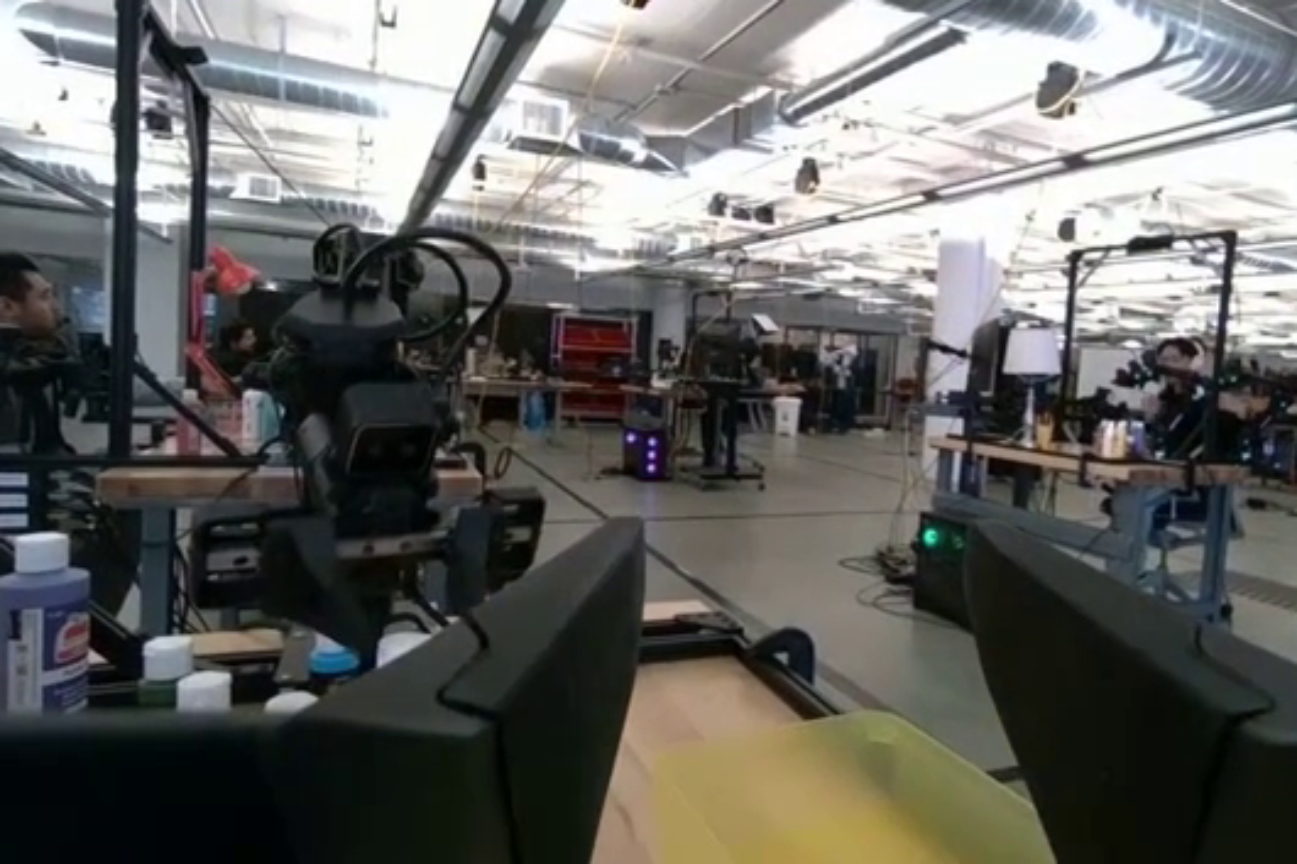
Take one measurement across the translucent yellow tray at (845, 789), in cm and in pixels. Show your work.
Actual size ≈ 20.8 cm
Edges: (654, 788), (1004, 788)
Size in the image = 1004 - 654 = 350 px
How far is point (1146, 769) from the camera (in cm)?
6.8
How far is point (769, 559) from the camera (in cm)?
455.7
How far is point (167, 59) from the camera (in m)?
2.122
